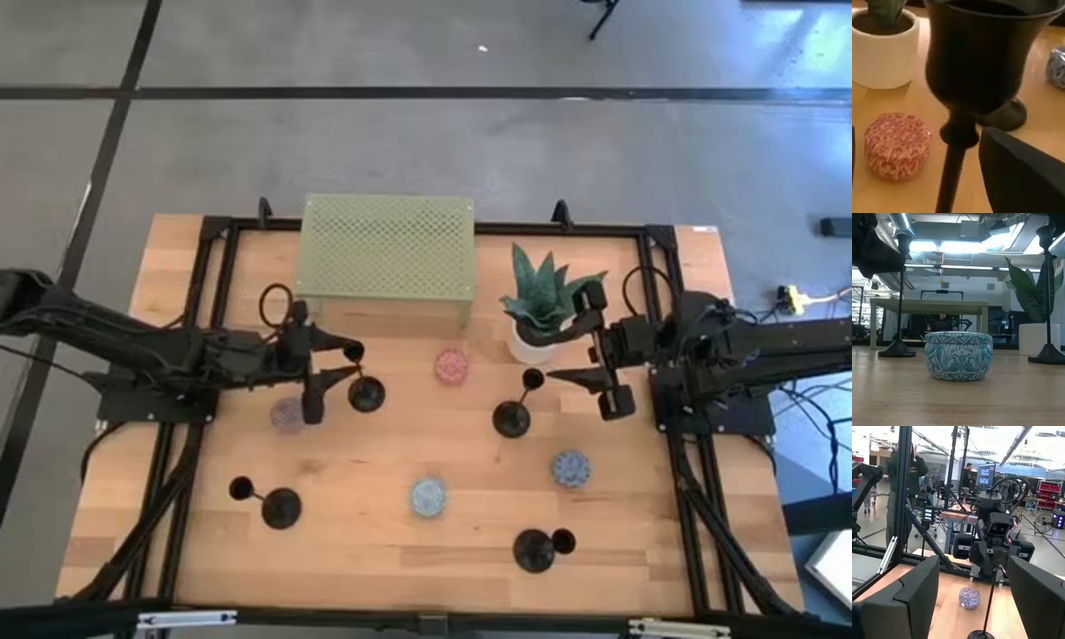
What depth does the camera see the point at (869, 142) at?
31.1 cm
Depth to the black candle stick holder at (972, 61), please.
8.6 cm
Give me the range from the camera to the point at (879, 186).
31.8 cm
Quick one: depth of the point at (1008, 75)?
9.1 cm
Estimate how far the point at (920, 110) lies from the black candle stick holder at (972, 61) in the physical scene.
33.3 cm
